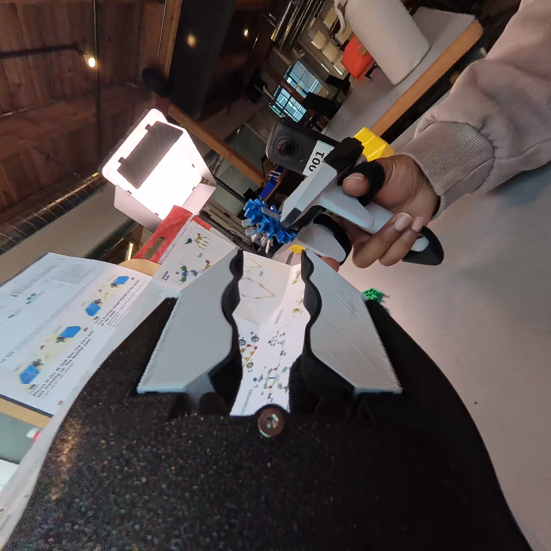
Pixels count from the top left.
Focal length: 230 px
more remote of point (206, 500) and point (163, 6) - point (163, 6)
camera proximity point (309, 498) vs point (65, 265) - point (309, 498)
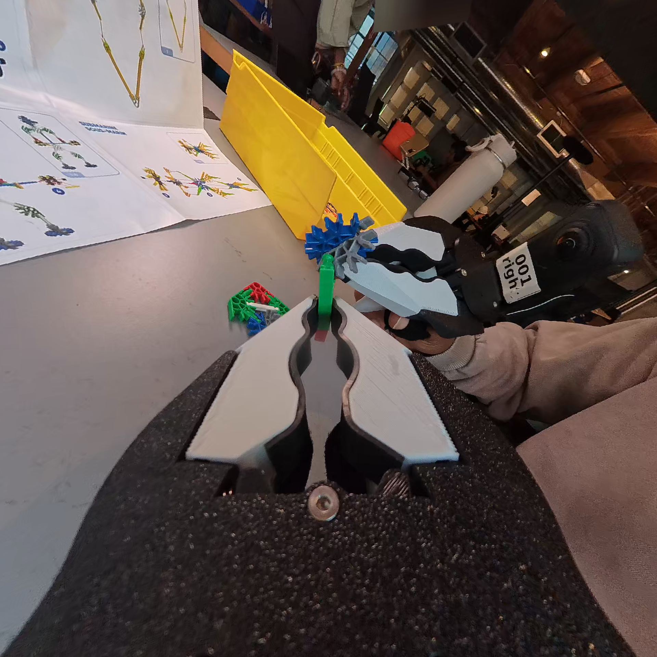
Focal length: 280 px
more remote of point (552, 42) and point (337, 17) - point (552, 42)
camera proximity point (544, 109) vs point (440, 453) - point (440, 453)
